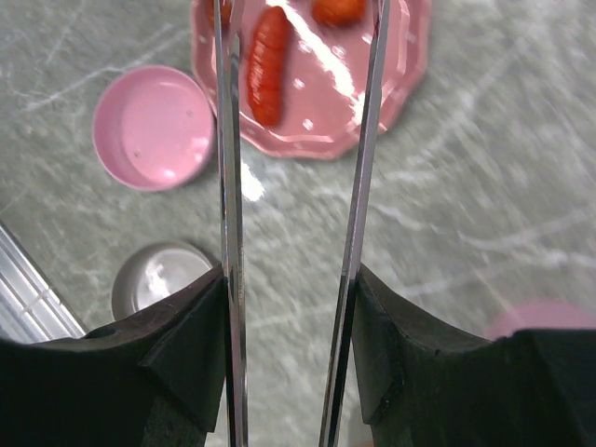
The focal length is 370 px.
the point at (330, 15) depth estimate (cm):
28
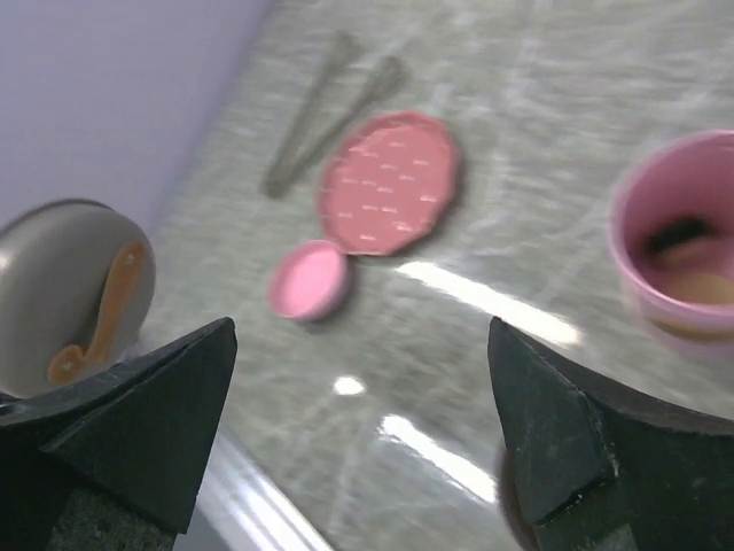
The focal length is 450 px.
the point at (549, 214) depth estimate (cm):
46
